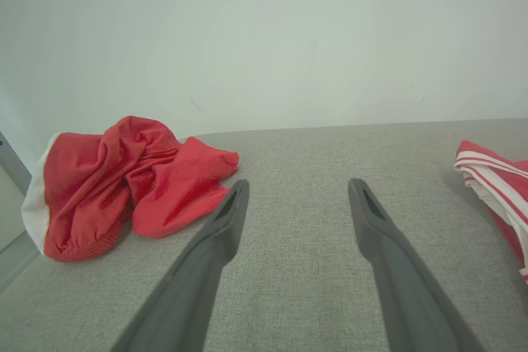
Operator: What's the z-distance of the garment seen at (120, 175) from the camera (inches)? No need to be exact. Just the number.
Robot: 10
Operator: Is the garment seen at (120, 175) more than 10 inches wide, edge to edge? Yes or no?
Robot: No.
